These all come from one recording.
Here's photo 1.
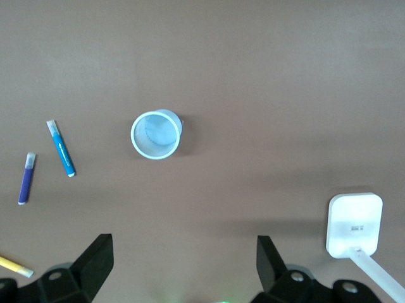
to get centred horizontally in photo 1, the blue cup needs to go right.
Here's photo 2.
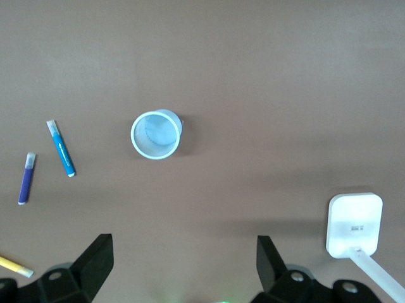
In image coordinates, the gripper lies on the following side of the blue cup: right.
